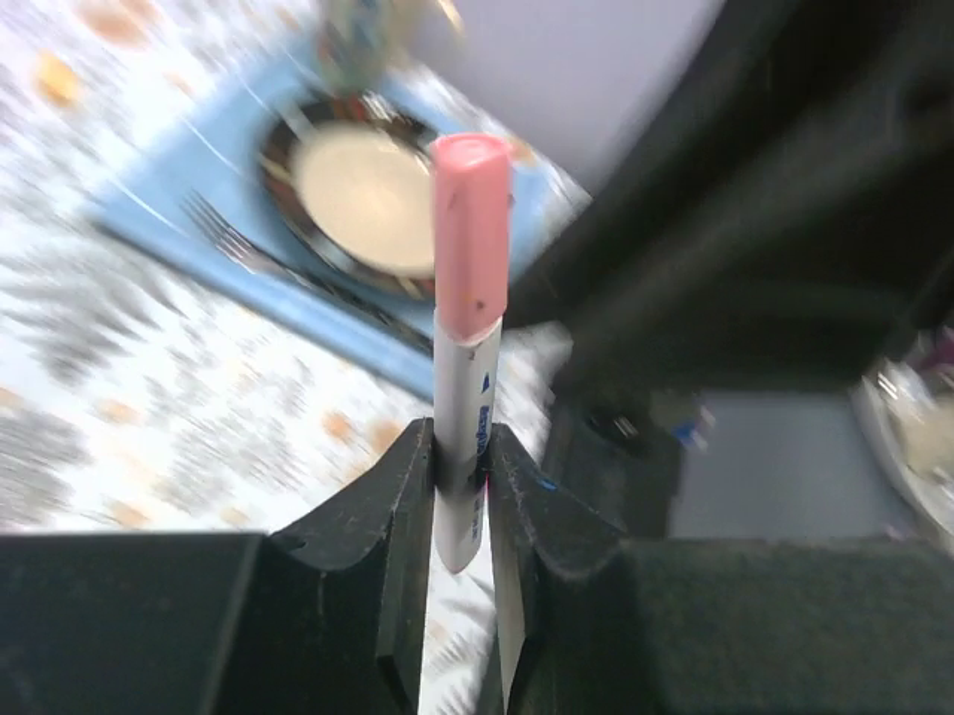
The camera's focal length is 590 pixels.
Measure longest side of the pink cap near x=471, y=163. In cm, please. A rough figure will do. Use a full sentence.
Measured end to end, the pink cap near x=471, y=163 is approximately 3 centimeters.
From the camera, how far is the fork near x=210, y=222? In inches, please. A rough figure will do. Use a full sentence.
In this image, the depth of the fork near x=210, y=222 is roughly 16 inches.
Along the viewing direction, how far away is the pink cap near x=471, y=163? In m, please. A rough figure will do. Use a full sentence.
In camera coordinates, the pink cap near x=471, y=163 has a depth of 0.09 meters.
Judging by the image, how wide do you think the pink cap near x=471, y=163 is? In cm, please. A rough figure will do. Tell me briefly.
For the pink cap near x=471, y=163, the width is 1 centimeter.
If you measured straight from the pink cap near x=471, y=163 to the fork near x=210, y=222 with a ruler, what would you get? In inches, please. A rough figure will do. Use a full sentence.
A string stretched from the pink cap near x=471, y=163 to the fork near x=210, y=222 would measure 15 inches.
